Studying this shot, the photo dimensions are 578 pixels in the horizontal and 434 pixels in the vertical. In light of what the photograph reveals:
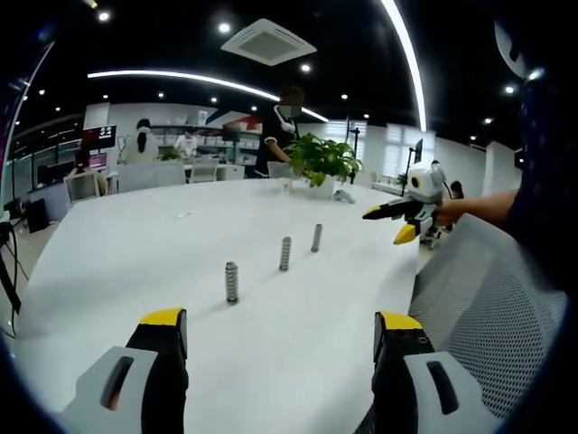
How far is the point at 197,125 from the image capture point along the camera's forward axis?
13.290 feet

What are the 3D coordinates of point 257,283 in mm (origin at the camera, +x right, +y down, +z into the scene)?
(-42, 87, 274)

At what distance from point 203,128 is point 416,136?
5.563 metres

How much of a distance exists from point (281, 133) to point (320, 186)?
847 mm

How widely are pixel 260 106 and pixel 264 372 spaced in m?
5.800

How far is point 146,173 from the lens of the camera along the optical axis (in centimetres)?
92.5

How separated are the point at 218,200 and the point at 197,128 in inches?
182.39

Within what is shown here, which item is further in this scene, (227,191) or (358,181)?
(358,181)

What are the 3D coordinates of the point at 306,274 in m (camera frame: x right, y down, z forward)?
(0.034, 0.083, 0.311)

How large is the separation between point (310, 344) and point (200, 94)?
5.484 meters

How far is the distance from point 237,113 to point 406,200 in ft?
18.074

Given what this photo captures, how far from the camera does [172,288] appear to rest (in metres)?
0.225

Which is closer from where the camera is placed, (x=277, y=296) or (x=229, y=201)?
(x=277, y=296)

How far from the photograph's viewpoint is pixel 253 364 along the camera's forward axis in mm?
145

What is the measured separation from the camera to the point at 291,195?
3.117 ft

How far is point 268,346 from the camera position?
0.555ft

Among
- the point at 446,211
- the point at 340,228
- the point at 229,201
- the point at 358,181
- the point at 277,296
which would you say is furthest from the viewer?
the point at 358,181

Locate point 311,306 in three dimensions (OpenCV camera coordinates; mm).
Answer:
(33, 108, 238)

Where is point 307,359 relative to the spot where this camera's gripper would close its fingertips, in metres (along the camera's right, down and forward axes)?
(0.018, 0.077, 0.042)

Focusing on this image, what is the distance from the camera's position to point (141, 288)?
0.674ft

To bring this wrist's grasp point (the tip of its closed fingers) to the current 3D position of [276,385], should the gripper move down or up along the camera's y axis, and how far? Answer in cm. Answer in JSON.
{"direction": "down", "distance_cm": 8.4}

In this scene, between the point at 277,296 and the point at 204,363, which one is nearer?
the point at 204,363

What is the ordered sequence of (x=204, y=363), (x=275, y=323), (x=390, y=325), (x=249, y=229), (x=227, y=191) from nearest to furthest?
(x=390, y=325) < (x=204, y=363) < (x=275, y=323) < (x=249, y=229) < (x=227, y=191)

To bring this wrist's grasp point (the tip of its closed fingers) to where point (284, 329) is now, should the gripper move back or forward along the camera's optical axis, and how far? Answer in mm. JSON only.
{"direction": "forward", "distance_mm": 80}

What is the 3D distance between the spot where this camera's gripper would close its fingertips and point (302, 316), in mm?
118

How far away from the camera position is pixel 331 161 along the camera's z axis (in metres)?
0.852

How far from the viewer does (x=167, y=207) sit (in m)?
0.578
